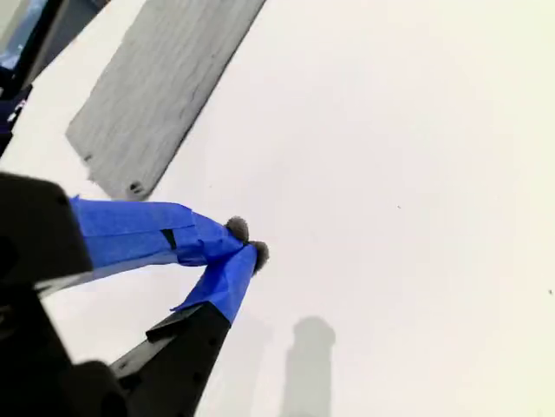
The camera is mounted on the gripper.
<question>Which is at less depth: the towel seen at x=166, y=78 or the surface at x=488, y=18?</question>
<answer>the surface at x=488, y=18</answer>
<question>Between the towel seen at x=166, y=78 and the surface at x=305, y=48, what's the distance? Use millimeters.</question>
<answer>183mm</answer>
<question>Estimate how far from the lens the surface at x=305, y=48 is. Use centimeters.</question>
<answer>27.9cm</answer>
